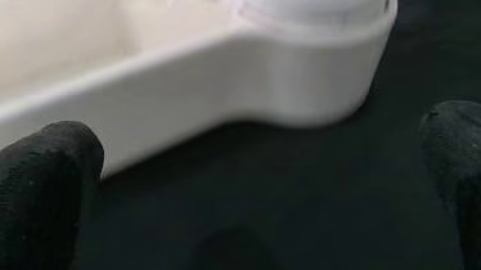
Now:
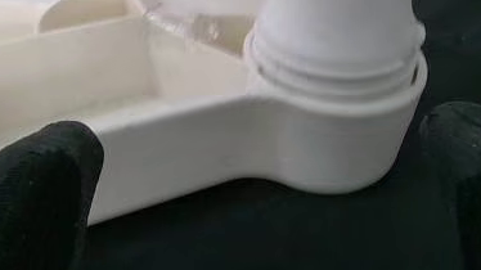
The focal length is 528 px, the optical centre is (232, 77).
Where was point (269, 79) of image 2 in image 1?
[250, 17]
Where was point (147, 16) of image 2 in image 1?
out of view
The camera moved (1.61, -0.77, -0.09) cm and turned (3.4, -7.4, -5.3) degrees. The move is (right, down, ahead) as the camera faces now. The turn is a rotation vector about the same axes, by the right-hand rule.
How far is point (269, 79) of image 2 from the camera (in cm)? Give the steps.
In image 1: (250, 17)
Lens distortion: small
Corrected for the turn = (250, 17) rotated by (-3.4, 7.4, 5.3) degrees = (323, 53)
Disparity in x = 323 − 269 = 54 px
Pixels from centre = 323 − 232 = 91 px
Depth = (focal length × move right − pixels from centre × move ahead) ÷ disparity = (528 × 1.61 − 91 × (-0.09)) ÷ 54 = (850.08 − (-8.19)) ÷ 54 = 858.27 ÷ 54 = 15.9 cm
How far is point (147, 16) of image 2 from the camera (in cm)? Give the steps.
In image 1: out of view, so can't triangulate
Depth by eye ≈ 18.6 cm
